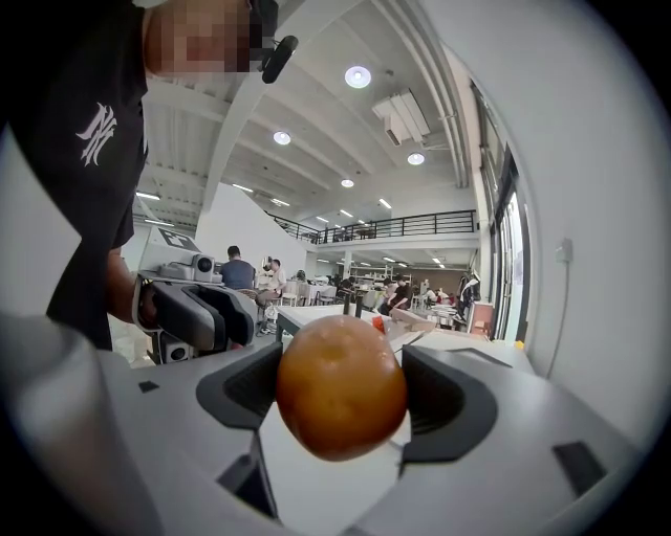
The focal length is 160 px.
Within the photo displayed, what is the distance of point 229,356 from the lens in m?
0.067

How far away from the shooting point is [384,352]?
83 mm

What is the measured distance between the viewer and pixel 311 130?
4078 millimetres

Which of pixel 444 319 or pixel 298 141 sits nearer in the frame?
pixel 444 319

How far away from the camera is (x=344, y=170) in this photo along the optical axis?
5.784 m

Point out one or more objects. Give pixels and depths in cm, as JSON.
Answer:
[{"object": "round food", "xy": [341, 385], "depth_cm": 6.6}]

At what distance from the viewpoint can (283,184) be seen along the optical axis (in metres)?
6.540

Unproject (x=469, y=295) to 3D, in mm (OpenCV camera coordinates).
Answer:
(3058, 659, 3030)

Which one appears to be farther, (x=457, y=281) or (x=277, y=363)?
(x=457, y=281)

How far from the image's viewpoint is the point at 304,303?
436.2cm

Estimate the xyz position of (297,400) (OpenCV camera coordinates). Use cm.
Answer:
(-2.1, 7.0, 6.7)

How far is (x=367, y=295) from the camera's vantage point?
354.8cm

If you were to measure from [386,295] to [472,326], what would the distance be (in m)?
2.059

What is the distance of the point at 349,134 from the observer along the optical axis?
4196 mm

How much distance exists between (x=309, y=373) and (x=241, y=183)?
26.916 feet

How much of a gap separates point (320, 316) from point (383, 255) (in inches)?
238.18

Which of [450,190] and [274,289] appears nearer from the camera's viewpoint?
[274,289]

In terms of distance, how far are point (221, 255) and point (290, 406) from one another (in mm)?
5035
